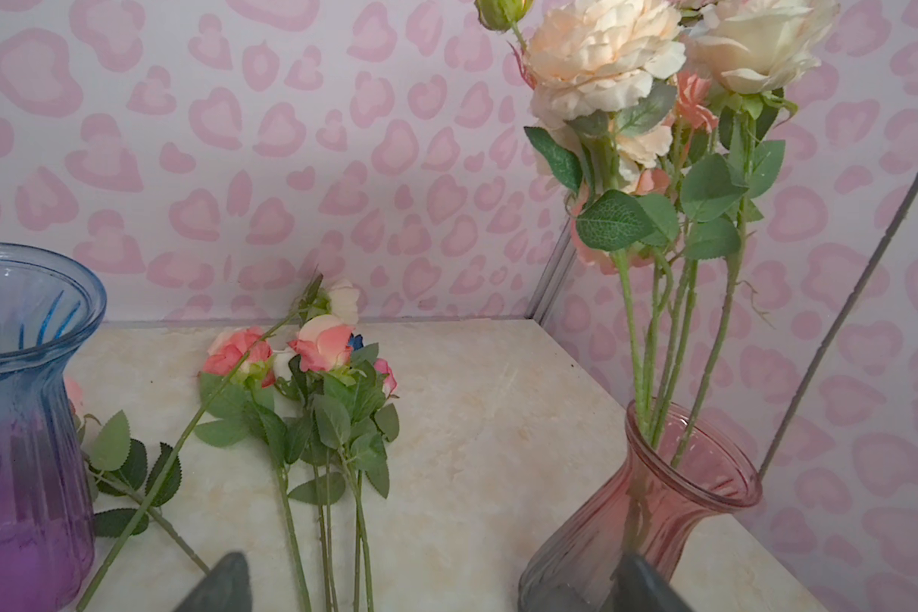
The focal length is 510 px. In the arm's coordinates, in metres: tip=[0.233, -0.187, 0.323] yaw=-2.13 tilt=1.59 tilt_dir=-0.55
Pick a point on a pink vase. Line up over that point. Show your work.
Pink vase: at (651, 504)
Where the gripper would land: below the image
Gap right in the image ≈ 0.220 m
Gap up in the image ≈ 0.203 m
Image right, in the arm's axes = (cos(yaw), sin(yaw)) = (cos(-2.13), sin(-2.13)) = (-0.531, -0.848)
Image up, in the arm's axes = (-sin(yaw), cos(yaw)) = (0.848, -0.531)
Move = gap right × image right + gap up × image up = 0.220 × (-0.531, -0.848) + 0.203 × (0.848, -0.531) = (0.055, -0.294) m
Goal = tip + move = (0.233, -0.187) + (0.055, -0.294) = (0.288, -0.481) m
Length of the move = √(0.055² + (-0.294)²) = 0.299 m
Lined up to begin with (within 0.02 m)? 0.299 ≥ 0.02, so no
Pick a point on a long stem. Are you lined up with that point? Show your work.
Long stem: at (161, 475)
Where the gripper would land: below the image
Gap right in the image ≈ -0.131 m
Gap up in the image ≈ 0.259 m
Image right, in the arm's axes = (cos(yaw), sin(yaw)) = (cos(-2.13), sin(-2.13)) = (-0.531, -0.848)
Image up, in the arm's axes = (-sin(yaw), cos(yaw)) = (0.848, -0.531)
Move = gap right × image right + gap up × image up = -0.131 × (-0.531, -0.848) + 0.259 × (0.848, -0.531) = (0.289, -0.026) m
Goal = tip + move = (0.233, -0.187) + (0.289, -0.026) = (0.522, -0.213) m
Length of the move = √(0.289² + (-0.026)²) = 0.290 m
Lined up (within 0.02 m)? 0.290 ≥ 0.02, so no
